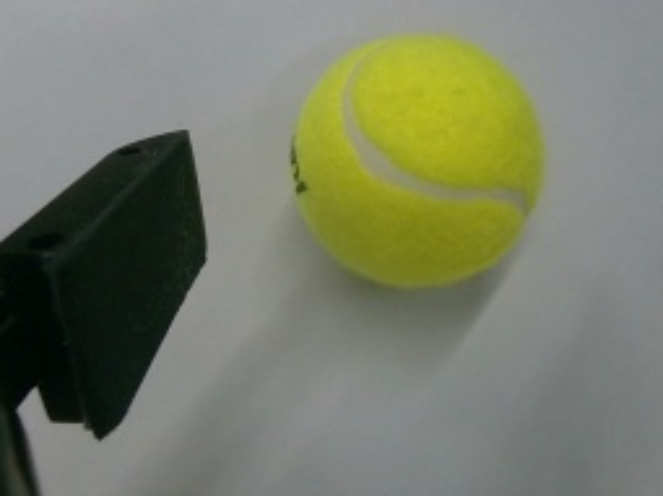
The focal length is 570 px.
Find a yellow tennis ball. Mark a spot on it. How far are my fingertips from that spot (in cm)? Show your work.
Where the fingertips would meet: pixel (424, 186), depth ≈ 10.8 cm
Yellow tennis ball: pixel (417, 162), depth ≈ 12.3 cm
Ahead = object depth − fingertip depth = 12.3 − 10.8 = 1.5 cm
Right of the fingertips ≈ -0.1 cm
Down from the fingertips ≈ -0.6 cm
Total distance = √(ahead² + right² + down²) = √(1.5² + (-0.1)² + (-0.6)²) = 1.6 cm
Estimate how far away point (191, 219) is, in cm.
9.5
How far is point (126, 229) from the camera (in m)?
0.076
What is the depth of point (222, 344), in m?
0.155
